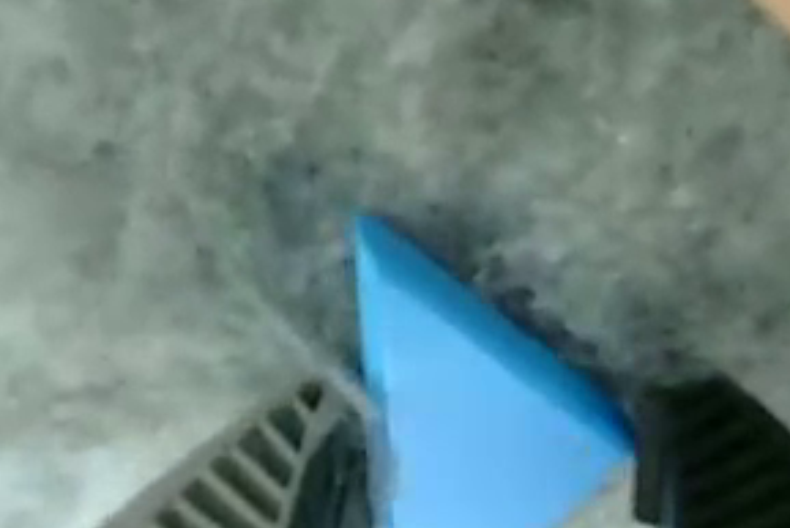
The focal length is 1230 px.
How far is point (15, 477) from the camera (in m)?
0.117
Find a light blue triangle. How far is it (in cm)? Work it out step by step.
Location: (463, 417)
Endpoints: (375, 437), (629, 420)
Size in the image = √((629 − 375)² + (437 − 420)²) = 255 px
Actual size ≈ 2.4 cm
Depth = focal length × actual size / size in the image = 1230 × 2.4 / 255 = 11.6 cm
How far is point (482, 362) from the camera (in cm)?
10.8
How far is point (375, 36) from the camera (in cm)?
9.8
